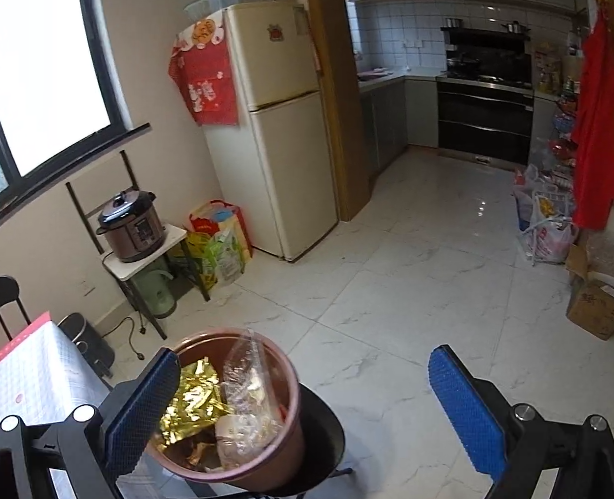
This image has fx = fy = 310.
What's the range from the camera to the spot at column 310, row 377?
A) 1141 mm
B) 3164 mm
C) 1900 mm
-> A) 1141 mm
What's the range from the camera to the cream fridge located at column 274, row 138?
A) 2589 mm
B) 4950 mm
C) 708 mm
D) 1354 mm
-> D) 1354 mm
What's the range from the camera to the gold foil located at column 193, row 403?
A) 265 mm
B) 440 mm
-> B) 440 mm
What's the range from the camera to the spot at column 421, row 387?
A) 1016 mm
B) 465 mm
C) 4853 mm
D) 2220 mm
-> A) 1016 mm
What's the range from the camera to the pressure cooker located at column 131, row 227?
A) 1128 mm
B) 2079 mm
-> A) 1128 mm
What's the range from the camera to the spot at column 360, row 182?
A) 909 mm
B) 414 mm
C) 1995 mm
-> C) 1995 mm
